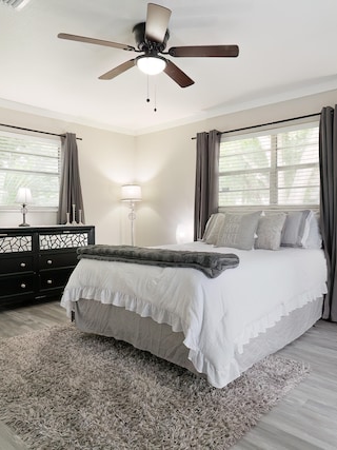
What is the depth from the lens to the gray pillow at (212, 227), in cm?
396.5
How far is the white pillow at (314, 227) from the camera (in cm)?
354.7
